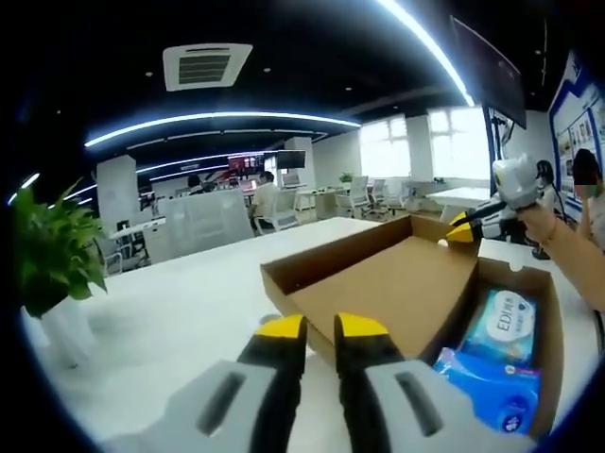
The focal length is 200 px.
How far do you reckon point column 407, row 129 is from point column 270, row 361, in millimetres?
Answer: roughly 5222 mm
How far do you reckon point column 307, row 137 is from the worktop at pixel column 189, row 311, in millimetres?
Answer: roughly 6029 mm
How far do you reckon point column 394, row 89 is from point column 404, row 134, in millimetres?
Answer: roughly 1464 mm
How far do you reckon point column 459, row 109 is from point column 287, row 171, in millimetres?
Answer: roughly 4060 mm
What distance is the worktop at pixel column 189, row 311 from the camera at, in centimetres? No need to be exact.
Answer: 33 cm, roughly.
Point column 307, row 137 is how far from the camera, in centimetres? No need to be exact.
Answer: About 558 cm from the camera.
